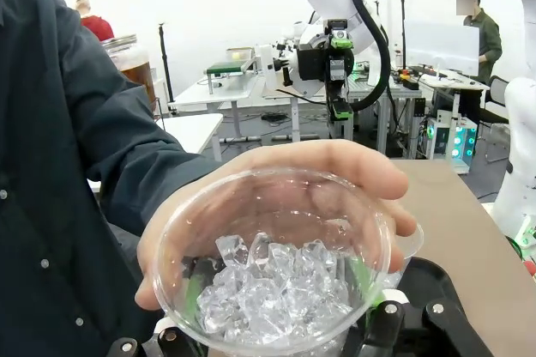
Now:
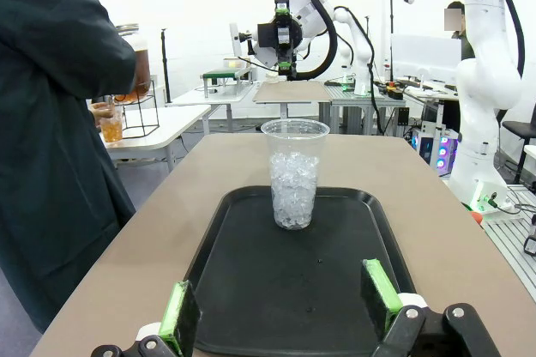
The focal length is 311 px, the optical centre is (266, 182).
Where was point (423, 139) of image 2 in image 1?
[439, 129]
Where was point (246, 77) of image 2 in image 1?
[251, 68]
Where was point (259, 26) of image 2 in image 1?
[300, 52]
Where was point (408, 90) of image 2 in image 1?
[424, 79]
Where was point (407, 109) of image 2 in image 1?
[423, 100]
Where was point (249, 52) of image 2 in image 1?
[286, 82]
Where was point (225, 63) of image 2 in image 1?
[229, 54]
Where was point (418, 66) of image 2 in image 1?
[434, 55]
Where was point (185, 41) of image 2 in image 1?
[184, 31]
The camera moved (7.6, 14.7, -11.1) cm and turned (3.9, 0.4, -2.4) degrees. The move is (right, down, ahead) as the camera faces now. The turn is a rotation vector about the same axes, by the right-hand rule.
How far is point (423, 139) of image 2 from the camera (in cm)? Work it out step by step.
Match in image 1: (439, 129)
Lens distortion: too large to triangulate
Depth by eye: about 238.1 cm
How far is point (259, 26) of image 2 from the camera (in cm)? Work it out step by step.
Match in image 1: (300, 52)
Lens distortion: too large to triangulate
Depth by eye: about 58.4 cm
